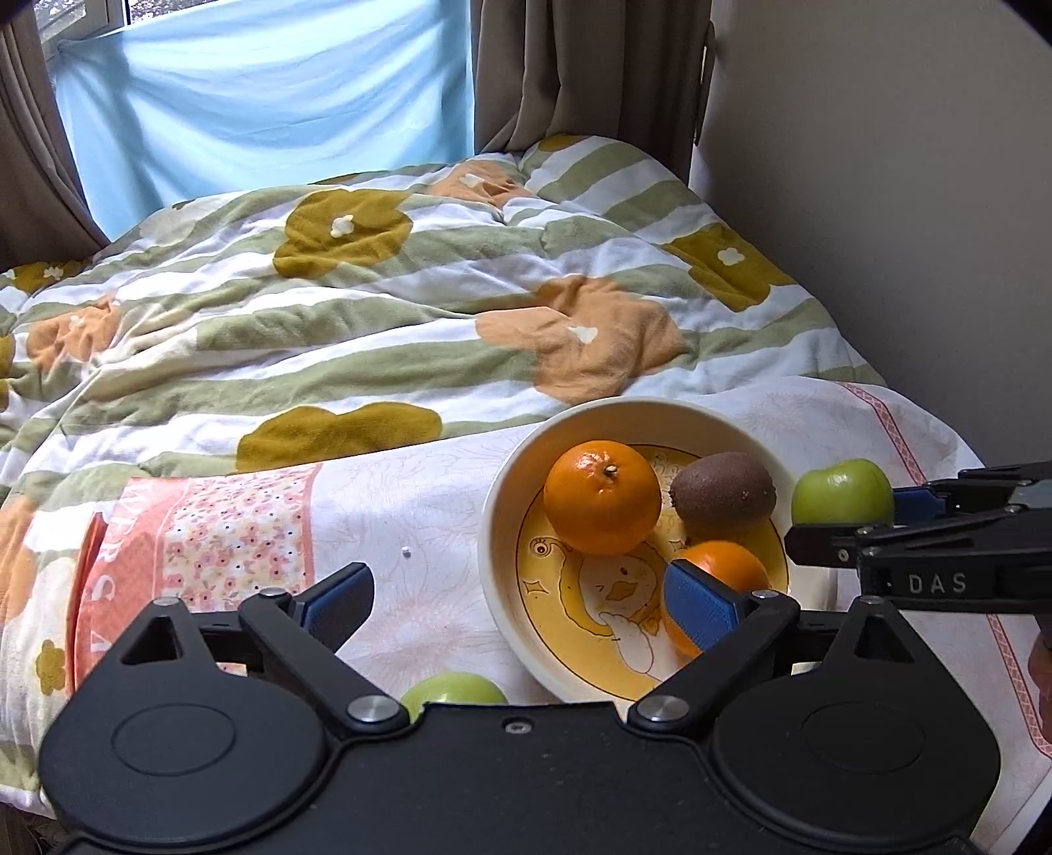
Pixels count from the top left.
Hey, how wide's the large orange at (600,491)?
5.9 centimeters
how far the round green apple at (853,491) from the kiwi at (728,488)
7.9 centimeters
Need the farther of the kiwi and the round green apple at (853,491) from the camera.
the kiwi
